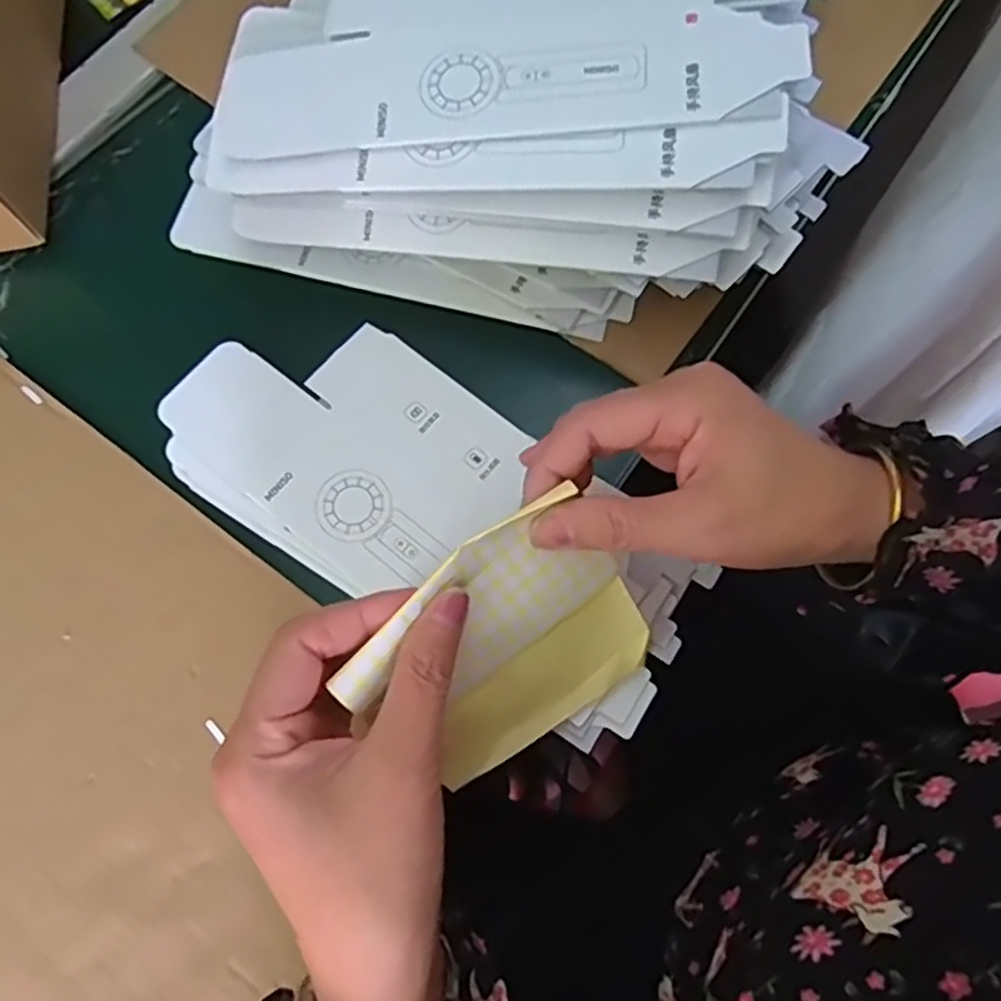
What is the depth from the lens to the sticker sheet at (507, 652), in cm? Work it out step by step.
Opposite edges: (355, 721), (606, 553)
Actual size across the line of sight: about 12.4 cm
Apparent size = sqrt((606 - 355)^2 + (721 - 553)^2) = 302 px
Focal length: about 710 px
Depth = focal length * actual size / apparent size = 710 * 12.4 / 302 = 29.2 cm
